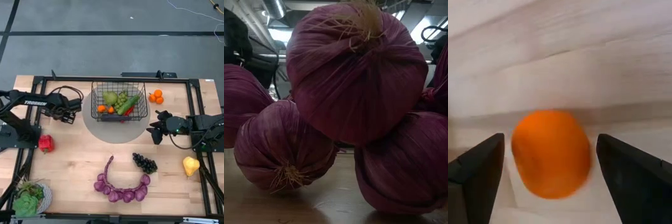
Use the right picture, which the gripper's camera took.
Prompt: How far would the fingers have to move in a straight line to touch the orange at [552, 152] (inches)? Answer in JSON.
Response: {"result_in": 0.6}

